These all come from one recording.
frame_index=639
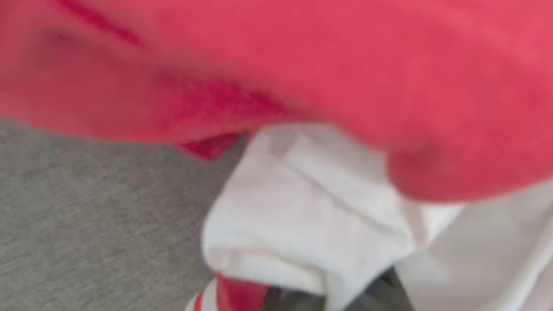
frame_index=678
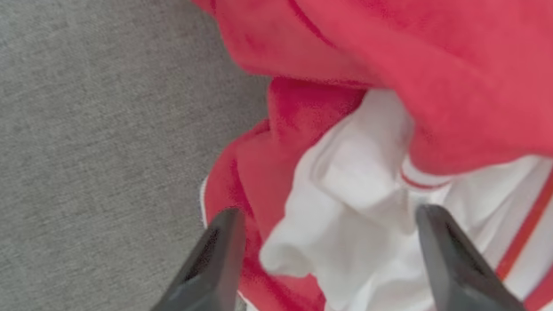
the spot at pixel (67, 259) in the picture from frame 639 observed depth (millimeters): 118
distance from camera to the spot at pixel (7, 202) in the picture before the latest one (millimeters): 114
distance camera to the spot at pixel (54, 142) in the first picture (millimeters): 115
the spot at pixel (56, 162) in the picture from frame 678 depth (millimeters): 162
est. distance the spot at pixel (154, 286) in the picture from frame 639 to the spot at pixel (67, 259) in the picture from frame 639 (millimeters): 22
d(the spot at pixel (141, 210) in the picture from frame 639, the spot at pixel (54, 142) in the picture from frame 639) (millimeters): 27
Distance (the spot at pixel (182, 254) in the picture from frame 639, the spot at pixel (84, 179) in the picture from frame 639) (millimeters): 31
